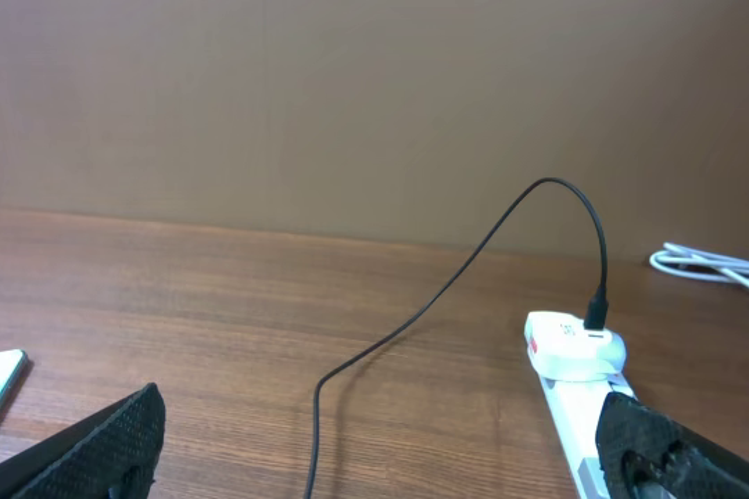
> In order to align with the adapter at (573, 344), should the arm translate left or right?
right
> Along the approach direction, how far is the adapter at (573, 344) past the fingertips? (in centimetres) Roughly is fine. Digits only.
21
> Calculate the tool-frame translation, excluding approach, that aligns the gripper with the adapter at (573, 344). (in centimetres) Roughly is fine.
14 right; 14 down
